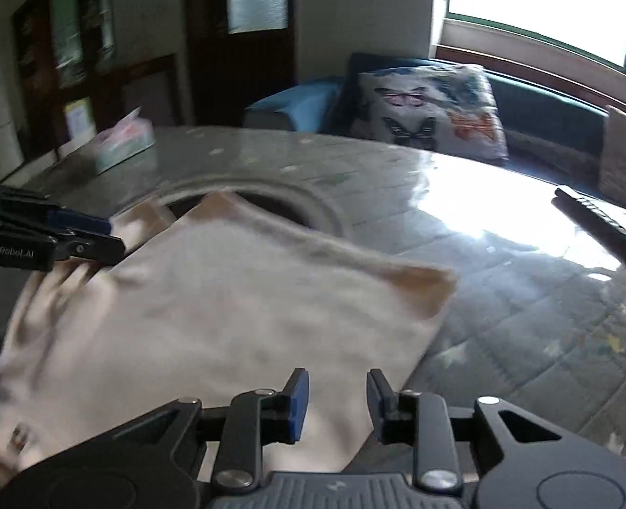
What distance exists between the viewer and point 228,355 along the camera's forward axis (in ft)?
0.735

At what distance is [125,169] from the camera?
52.0 centimetres

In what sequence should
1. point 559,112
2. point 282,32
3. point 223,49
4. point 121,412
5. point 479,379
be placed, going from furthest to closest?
point 223,49 → point 282,32 → point 559,112 → point 479,379 → point 121,412

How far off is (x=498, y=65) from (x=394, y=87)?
90.6cm

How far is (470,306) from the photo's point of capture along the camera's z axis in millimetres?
257

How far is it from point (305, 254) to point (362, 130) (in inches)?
51.57

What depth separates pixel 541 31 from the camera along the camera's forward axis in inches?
66.26

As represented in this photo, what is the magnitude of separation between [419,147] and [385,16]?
0.887 m

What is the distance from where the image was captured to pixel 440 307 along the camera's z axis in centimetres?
25.8

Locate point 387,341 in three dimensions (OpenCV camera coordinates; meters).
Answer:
(0.051, 0.060, 0.232)

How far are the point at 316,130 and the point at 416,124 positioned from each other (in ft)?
1.384

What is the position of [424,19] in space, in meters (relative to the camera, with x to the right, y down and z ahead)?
(0.555, -1.275, 1.484)

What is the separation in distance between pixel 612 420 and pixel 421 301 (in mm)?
183

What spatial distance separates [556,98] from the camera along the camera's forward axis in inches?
50.72

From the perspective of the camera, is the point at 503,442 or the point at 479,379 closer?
the point at 503,442

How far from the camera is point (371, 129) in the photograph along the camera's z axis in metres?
1.433

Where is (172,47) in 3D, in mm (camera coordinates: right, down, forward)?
(-1051, -1551, 2098)

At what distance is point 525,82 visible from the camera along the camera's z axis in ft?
4.650

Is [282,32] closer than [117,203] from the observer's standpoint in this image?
No

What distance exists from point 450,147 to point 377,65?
2.119 feet

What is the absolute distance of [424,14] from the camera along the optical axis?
1.465 metres

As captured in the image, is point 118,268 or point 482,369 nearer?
point 482,369

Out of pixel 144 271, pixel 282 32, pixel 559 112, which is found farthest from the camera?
pixel 282 32
